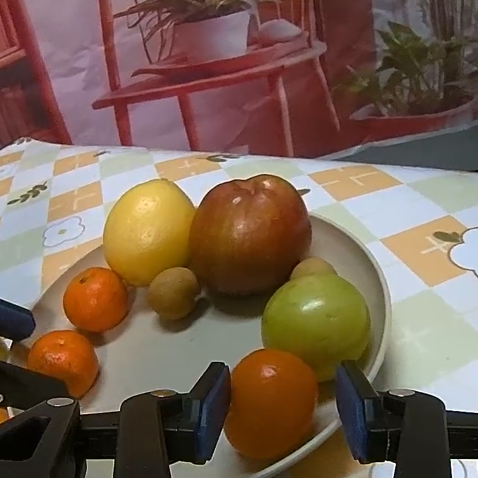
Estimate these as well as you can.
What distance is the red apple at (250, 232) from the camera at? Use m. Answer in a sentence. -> Relative to the camera, the red apple at (250, 232) sits at a depth of 0.233 meters.
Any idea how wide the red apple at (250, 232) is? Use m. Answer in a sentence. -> The physical width of the red apple at (250, 232) comes out to 0.064 meters.
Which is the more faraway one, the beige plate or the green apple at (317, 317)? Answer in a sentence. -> When the beige plate and the green apple at (317, 317) are compared by camera distance, the farther is the beige plate.
